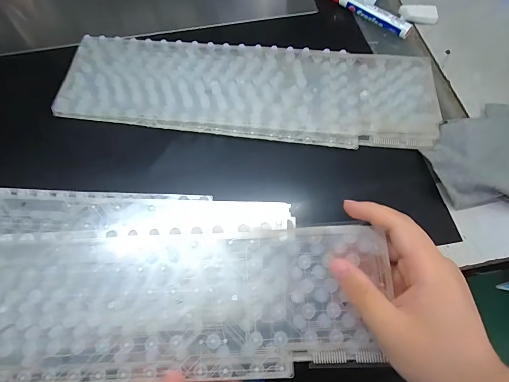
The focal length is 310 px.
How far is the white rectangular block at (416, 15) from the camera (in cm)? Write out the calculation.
Opposite edges: (398, 13), (438, 14)
Real span ≈ 5.1 cm
Span in pixels = √((438 - 398)² + (14 - 13)²) = 40 px
Depth = focal length · real span / span in pixels = 310 · 5.1 / 40 = 39.5 cm
